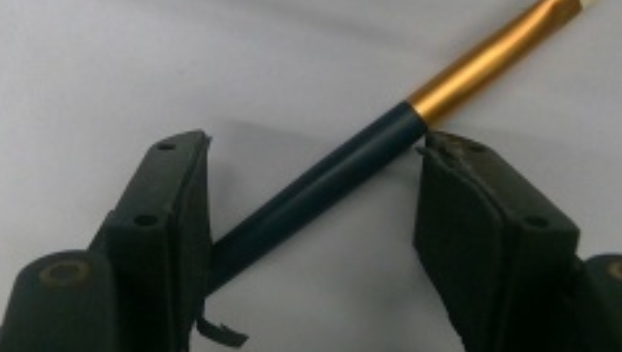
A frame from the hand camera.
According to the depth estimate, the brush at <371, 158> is 0.109 m from the camera.
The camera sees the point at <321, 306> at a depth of 0.113 m.
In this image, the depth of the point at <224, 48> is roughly 0.111 m.
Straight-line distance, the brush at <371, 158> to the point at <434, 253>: 0.025 m.
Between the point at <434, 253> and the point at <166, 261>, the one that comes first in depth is the point at <166, 261>.
